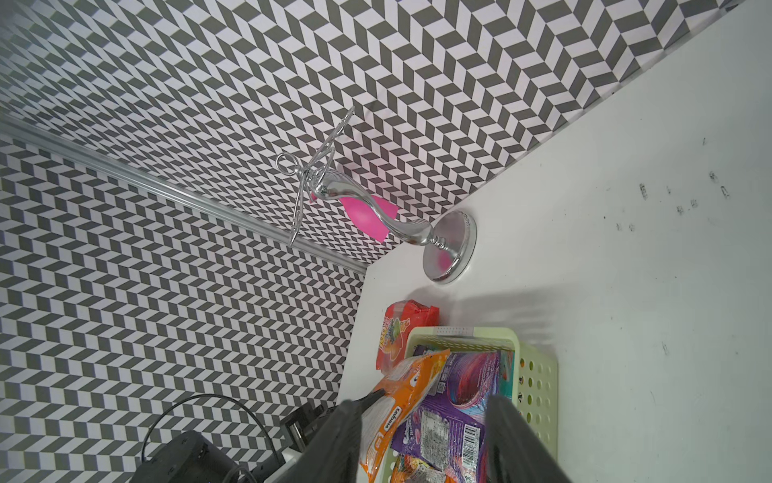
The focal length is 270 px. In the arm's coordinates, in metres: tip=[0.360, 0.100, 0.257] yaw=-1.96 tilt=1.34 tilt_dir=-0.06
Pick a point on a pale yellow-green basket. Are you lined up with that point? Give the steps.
Pale yellow-green basket: pixel (539, 376)
Spot straight below the gripper: (673, 458)
Gap right in the image ≈ -0.066 m
Gap up in the image ≈ 0.067 m
Image right, in the arm's axes = (cos(yaw), sin(yaw)) = (cos(-1.96), sin(-1.96)) = (-0.379, -0.925)
Image up, in the arm's axes = (-sin(yaw), cos(yaw)) = (0.925, -0.379)
Move = gap right × image right + gap up × image up = -0.066 × (-0.379, -0.925) + 0.067 × (0.925, -0.379) = (0.087, 0.036) m
New position = tip + move = (0.360, 0.100) + (0.087, 0.036) = (0.447, 0.136) m
Distance to move = √(0.087² + 0.036²) = 0.094 m
Lined up (within 0.02 m)? 0.094 ≥ 0.02, so no
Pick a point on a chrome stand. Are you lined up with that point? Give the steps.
Chrome stand: pixel (448, 246)
Spot straight below the gripper: (673, 458)
Gap right in the image ≈ -0.174 m
Gap up in the image ≈ 0.317 m
Image right, in the arm's axes = (cos(yaw), sin(yaw)) = (cos(-1.96), sin(-1.96)) = (-0.379, -0.925)
Image up, in the arm's axes = (-sin(yaw), cos(yaw)) = (0.925, -0.379)
Move = gap right × image right + gap up × image up = -0.174 × (-0.379, -0.925) + 0.317 × (0.925, -0.379) = (0.359, 0.041) m
New position = tip + move = (0.360, 0.100) + (0.359, 0.041) = (0.719, 0.141) m
Distance to move = √(0.359² + 0.041²) = 0.361 m
Lined up (within 0.02 m)? 0.361 ≥ 0.02, so no
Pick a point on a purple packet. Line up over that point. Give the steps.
Purple packet: pixel (443, 422)
Spot straight below the gripper: (673, 458)
Gap right in the image ≈ -0.168 m
Gap up in the image ≈ 0.037 m
Image right, in the arm's axes = (cos(yaw), sin(yaw)) = (cos(-1.96), sin(-1.96)) = (-0.379, -0.925)
Image up, in the arm's axes = (-sin(yaw), cos(yaw)) = (0.925, -0.379)
Move = gap right × image right + gap up × image up = -0.168 × (-0.379, -0.925) + 0.037 × (0.925, -0.379) = (0.098, 0.141) m
New position = tip + move = (0.360, 0.100) + (0.098, 0.141) = (0.458, 0.241) m
Distance to move = √(0.098² + 0.141²) = 0.172 m
Lined up to begin with (within 0.02 m)? 0.172 ≥ 0.02, so no
